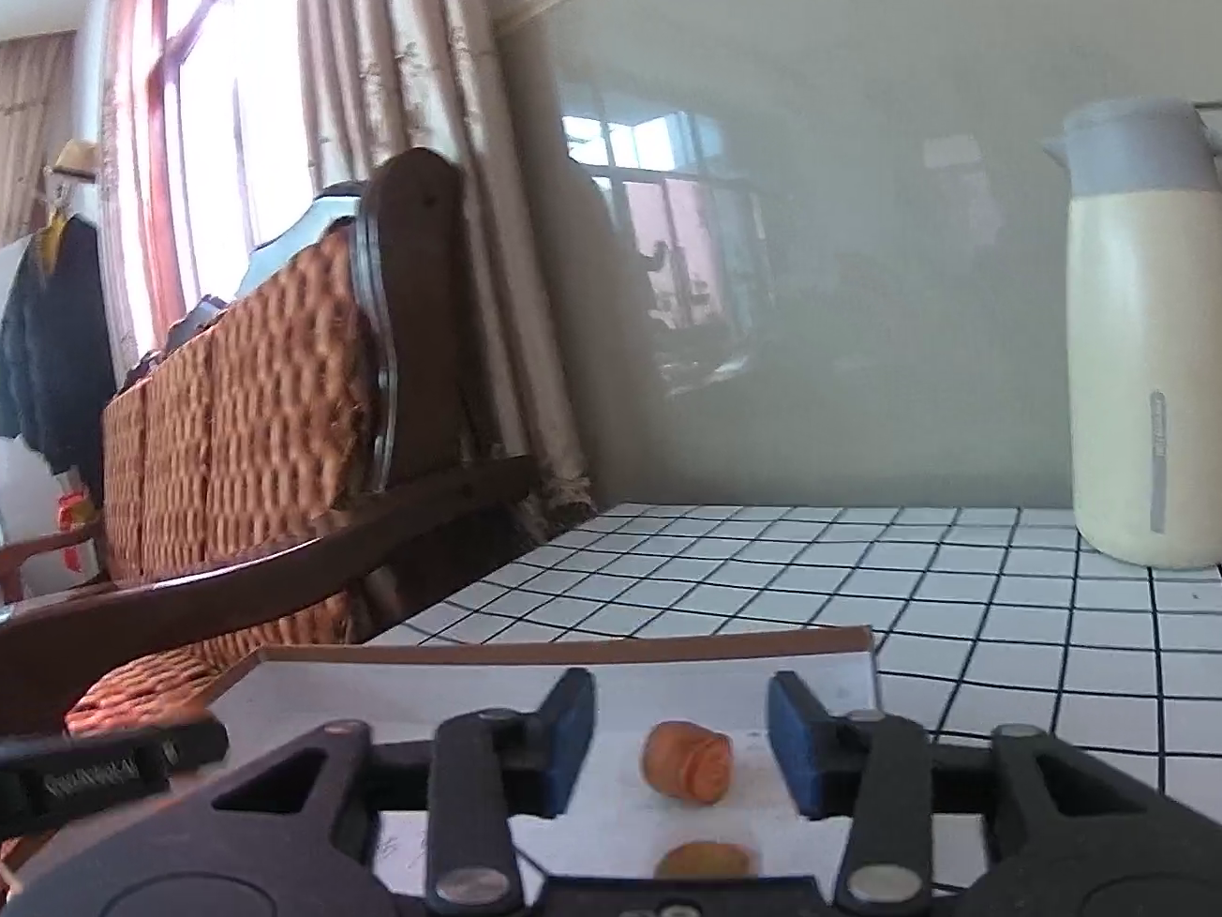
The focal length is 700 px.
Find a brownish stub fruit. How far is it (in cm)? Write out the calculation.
Location: (685, 761)
Edges: (643, 750), (732, 772)
Size in pixels = sqrt((732 - 643)^2 + (772 - 750)^2) = 92 px
Actual size: about 3.4 cm
Depth = focal length * actual size / size in pixels = 700 * 3.4 / 92 = 25.9 cm
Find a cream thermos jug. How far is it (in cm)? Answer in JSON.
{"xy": [1164, 325], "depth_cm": 30.4}
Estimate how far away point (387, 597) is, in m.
0.593
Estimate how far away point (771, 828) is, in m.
0.231
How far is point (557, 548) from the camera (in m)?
0.598
